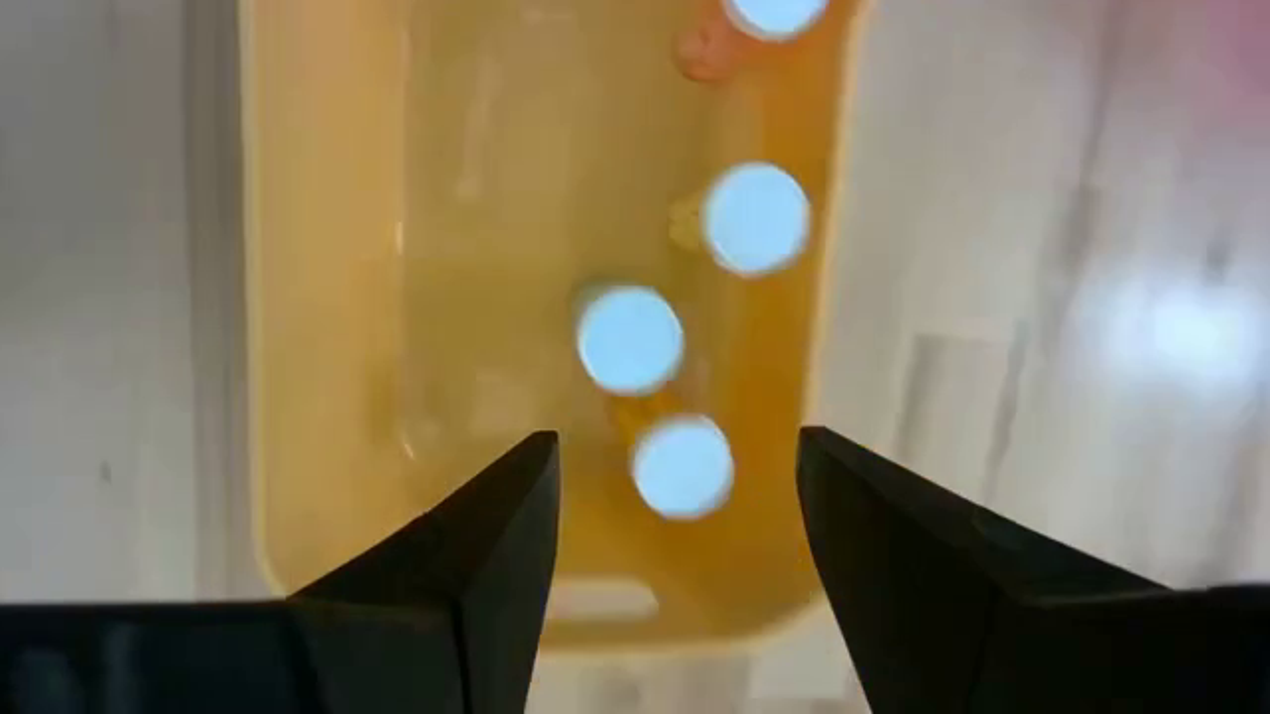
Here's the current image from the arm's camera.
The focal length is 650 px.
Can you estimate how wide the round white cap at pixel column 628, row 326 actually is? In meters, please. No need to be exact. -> My estimate is 0.03 m.
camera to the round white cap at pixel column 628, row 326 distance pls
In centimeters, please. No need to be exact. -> I'd say 16 cm.
